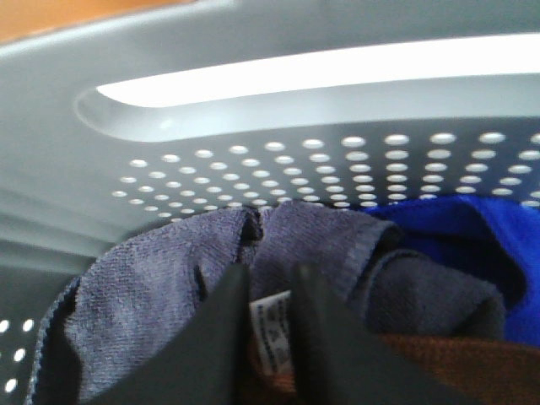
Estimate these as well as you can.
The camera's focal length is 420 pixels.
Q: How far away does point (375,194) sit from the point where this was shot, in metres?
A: 0.143 metres or so.
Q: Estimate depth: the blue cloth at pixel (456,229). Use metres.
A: It's 0.144 metres away.
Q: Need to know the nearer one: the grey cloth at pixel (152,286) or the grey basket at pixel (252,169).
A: Closer: the grey basket
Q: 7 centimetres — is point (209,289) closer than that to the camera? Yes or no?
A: no
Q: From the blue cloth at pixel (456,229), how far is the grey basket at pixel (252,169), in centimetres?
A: Somewhere around 7.5 centimetres.
